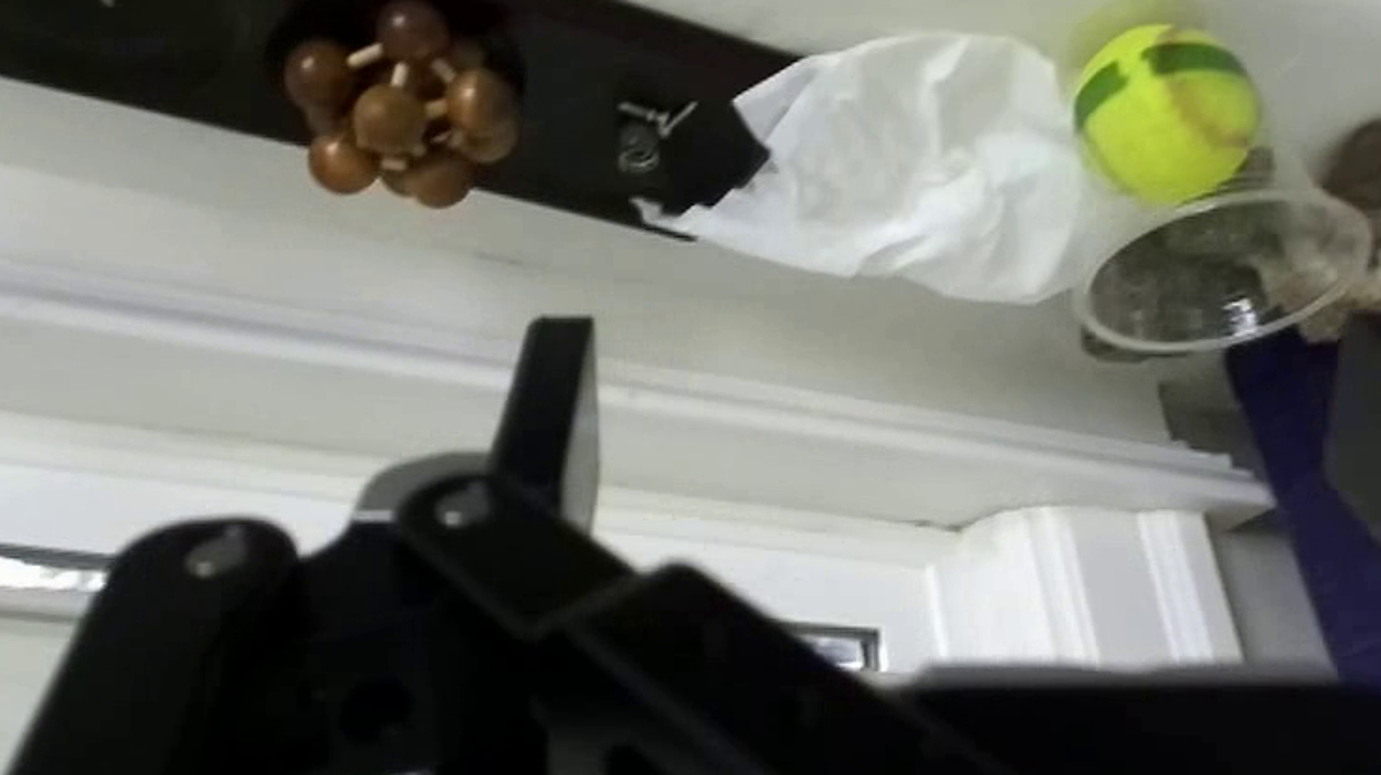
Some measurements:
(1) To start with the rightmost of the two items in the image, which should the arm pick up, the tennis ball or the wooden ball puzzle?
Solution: the tennis ball
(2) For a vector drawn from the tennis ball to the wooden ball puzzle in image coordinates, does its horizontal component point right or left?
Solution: left
